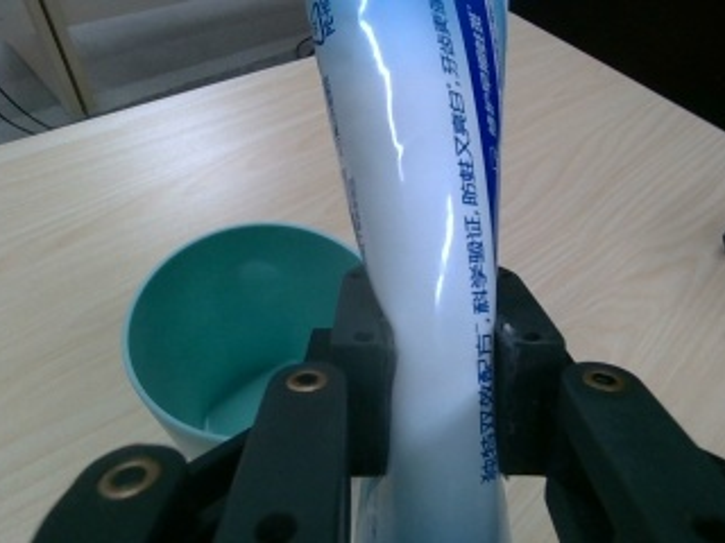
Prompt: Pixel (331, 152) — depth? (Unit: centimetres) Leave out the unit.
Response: 38.2

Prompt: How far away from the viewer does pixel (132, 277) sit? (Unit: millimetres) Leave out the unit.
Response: 292

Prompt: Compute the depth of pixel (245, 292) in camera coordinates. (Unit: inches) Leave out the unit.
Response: 8.2

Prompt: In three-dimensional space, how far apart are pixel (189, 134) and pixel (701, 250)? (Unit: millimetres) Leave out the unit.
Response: 394

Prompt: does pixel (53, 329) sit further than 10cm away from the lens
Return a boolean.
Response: true

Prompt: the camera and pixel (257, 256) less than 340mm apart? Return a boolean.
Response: true

